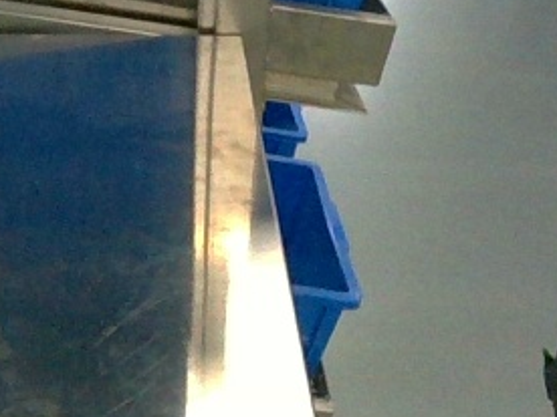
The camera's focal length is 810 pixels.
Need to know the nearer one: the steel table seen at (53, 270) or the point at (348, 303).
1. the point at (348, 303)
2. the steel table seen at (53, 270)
2
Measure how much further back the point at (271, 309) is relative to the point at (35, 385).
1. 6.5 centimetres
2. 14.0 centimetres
1
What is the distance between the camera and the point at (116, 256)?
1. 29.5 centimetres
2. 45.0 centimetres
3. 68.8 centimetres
2
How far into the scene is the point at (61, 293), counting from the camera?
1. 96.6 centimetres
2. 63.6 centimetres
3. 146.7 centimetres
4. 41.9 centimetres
4
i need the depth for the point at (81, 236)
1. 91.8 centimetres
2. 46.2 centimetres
2
